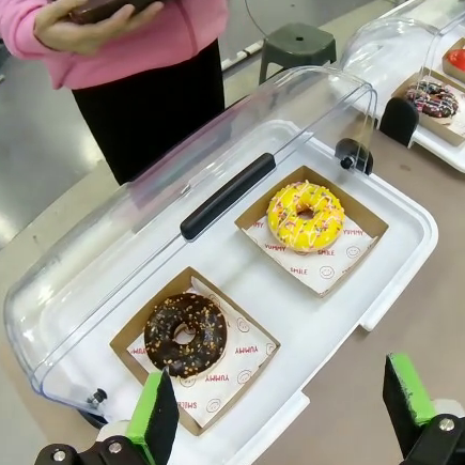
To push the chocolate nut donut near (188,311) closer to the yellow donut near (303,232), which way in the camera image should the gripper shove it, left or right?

right

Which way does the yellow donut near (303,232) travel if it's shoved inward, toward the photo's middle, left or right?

left

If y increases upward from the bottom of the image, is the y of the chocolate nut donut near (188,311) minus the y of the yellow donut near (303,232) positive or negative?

negative

